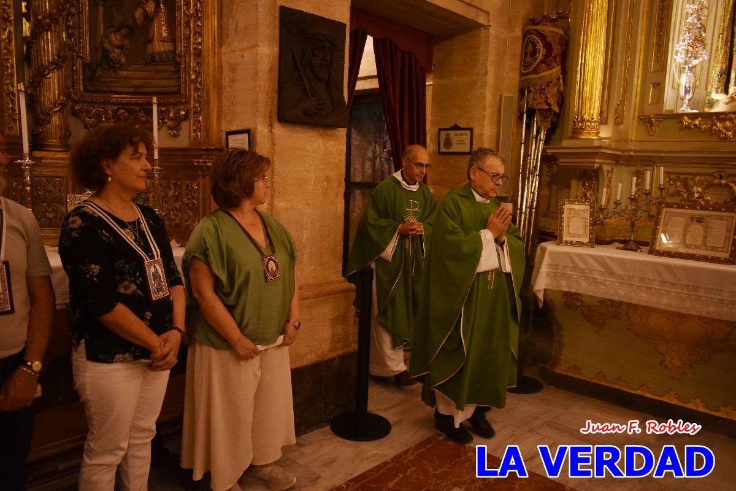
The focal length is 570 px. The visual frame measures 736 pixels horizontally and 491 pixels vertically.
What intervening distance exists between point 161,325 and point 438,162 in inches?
164

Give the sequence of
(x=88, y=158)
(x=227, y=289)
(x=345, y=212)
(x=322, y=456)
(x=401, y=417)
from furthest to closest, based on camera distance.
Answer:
(x=345, y=212)
(x=401, y=417)
(x=322, y=456)
(x=227, y=289)
(x=88, y=158)

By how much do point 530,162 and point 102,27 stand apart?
389 centimetres

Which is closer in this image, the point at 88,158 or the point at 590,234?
the point at 88,158

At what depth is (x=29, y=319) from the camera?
1.94 metres

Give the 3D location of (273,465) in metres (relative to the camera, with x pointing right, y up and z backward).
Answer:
(-0.48, -1.12, -2.89)

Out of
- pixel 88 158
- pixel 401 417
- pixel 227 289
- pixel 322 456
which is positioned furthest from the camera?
pixel 401 417

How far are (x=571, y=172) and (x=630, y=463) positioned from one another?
280cm

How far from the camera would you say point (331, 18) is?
3.49m

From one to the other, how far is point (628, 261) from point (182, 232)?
3.06 meters

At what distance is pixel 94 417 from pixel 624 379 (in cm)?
364

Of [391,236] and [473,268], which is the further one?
[391,236]

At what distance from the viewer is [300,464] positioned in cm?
312

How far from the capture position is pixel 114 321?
1.99 metres

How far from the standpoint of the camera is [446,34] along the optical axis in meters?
5.66

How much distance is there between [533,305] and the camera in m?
5.32

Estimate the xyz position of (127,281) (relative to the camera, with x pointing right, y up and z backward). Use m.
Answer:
(-0.87, -0.13, -2.05)

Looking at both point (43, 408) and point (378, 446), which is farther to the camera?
point (378, 446)

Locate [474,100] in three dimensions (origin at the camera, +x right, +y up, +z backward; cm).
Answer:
(104, 142, -555)

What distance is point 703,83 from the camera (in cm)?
474

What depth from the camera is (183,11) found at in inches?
135

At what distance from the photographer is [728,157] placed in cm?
449

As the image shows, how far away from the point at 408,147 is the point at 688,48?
249 centimetres
